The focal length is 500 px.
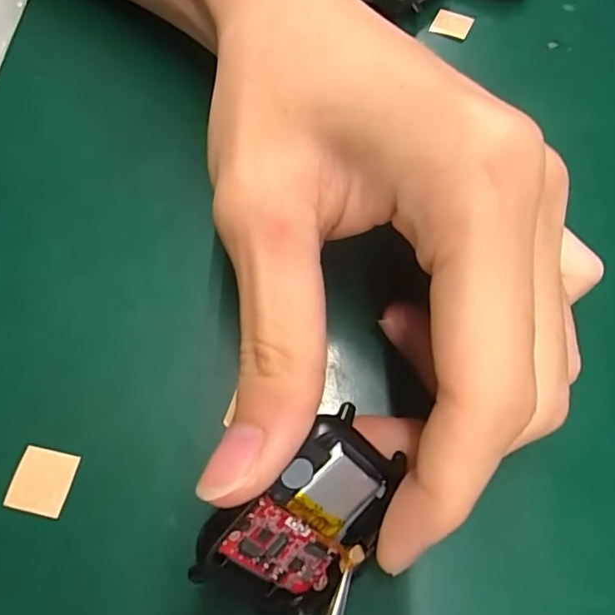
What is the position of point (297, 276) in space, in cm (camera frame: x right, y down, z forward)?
(-0.2, -0.7, 11.0)

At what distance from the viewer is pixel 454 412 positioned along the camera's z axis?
100 millimetres

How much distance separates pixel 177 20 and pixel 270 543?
0.549ft

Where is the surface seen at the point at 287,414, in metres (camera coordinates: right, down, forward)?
(-0.004, 0.021, 0.103)

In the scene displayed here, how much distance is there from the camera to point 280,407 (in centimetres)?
10.3

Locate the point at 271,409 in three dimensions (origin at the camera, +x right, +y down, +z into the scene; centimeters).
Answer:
(-0.7, 2.1, 10.3)

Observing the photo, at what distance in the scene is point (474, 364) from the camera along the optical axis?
0.098 metres

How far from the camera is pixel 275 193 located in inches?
4.31

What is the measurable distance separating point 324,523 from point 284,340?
0.045 metres

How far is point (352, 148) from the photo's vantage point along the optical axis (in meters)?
0.106

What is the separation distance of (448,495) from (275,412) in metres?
0.039

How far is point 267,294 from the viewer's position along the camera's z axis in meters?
0.108

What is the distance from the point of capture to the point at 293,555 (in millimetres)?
118

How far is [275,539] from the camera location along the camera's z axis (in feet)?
0.376

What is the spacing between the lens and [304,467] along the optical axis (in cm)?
11.0
